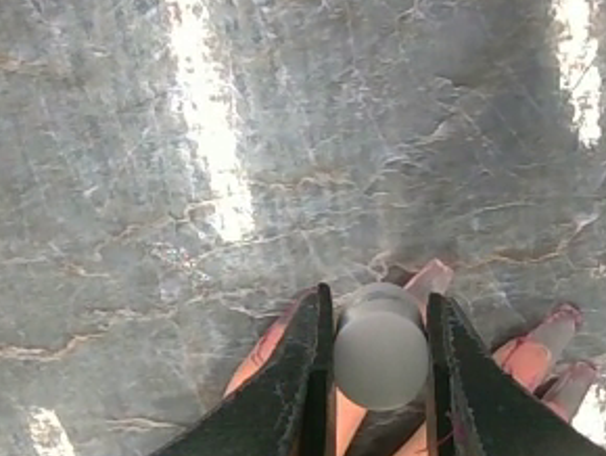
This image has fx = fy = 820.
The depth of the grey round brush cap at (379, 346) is 133 millimeters.
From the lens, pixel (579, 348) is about 192 millimeters away.
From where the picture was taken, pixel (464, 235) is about 183 millimeters away.
